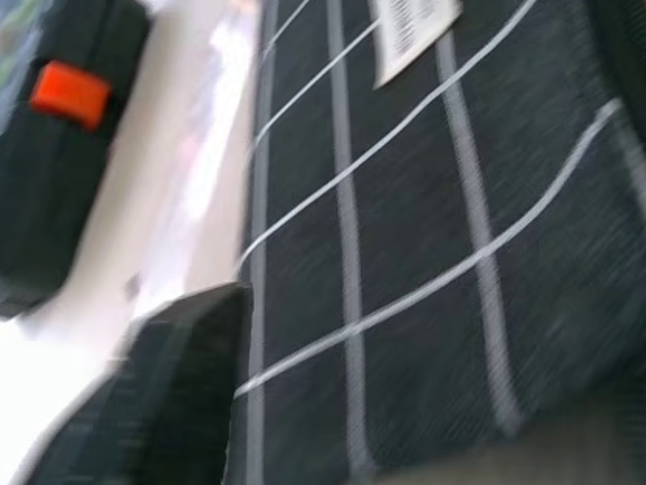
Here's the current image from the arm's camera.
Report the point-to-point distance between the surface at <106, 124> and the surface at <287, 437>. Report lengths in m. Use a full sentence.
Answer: In the real scene, the surface at <106, 124> and the surface at <287, 437> are separated by 0.313 meters, point to point.
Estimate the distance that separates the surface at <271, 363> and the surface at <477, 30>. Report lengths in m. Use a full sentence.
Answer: A string stretched from the surface at <271, 363> to the surface at <477, 30> would measure 0.079 meters.
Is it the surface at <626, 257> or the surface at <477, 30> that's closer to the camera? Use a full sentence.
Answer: Comparing the surface at <626, 257> with the surface at <477, 30>, the nearer to the camera is the surface at <626, 257>.
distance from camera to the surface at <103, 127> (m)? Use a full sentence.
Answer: The depth of the surface at <103, 127> is 0.381 meters.
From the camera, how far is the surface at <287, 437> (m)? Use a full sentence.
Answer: The surface at <287, 437> appears at a camera distance of 0.116 meters.
